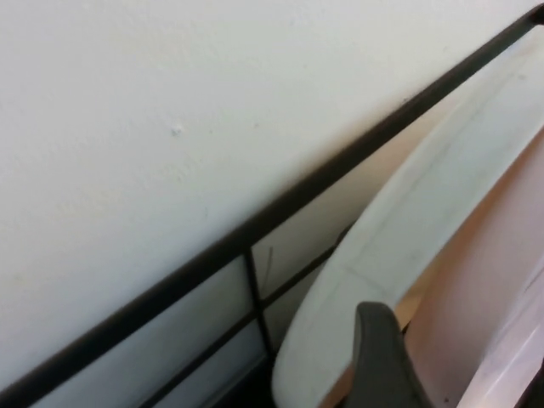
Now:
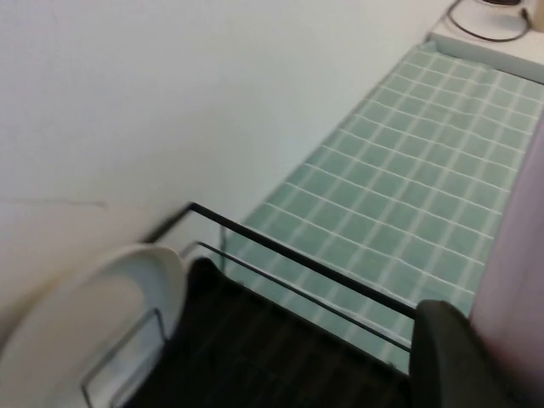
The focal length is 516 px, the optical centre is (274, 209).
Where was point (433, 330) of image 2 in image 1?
on the gripper
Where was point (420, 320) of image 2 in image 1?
on the gripper
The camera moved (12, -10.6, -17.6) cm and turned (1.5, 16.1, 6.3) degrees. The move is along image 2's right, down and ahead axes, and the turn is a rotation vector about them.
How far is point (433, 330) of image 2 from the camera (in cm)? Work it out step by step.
In image 1: it moves with the camera, so can't triangulate
Depth by eye ~ 9.8 cm
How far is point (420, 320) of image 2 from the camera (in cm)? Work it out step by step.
In image 1: it moves with the camera, so can't triangulate
Depth by eye ~ 10.9 cm
